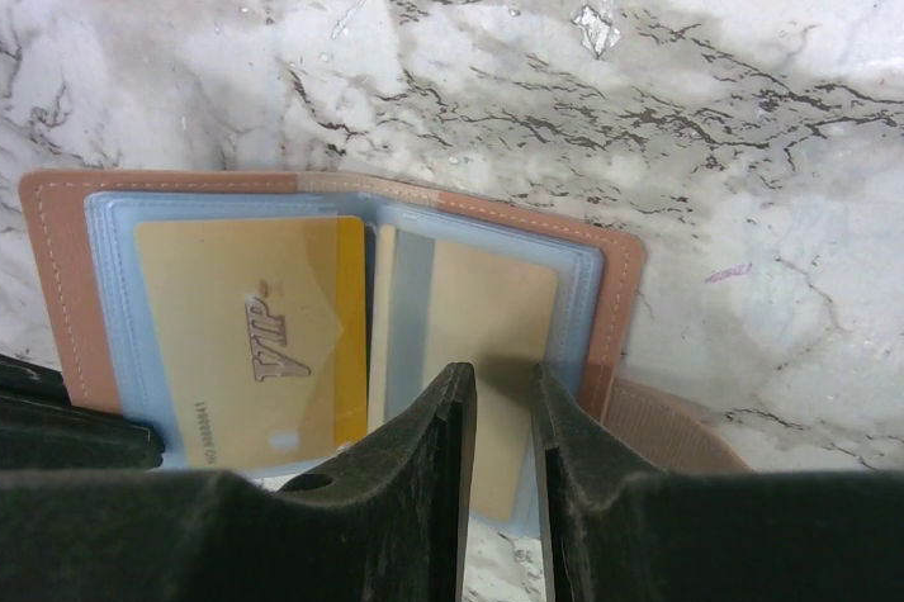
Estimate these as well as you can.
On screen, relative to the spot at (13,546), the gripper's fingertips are higher.
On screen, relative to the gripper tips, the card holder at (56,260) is higher.
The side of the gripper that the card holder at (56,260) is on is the left.
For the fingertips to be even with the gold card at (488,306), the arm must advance 0.7 inches.
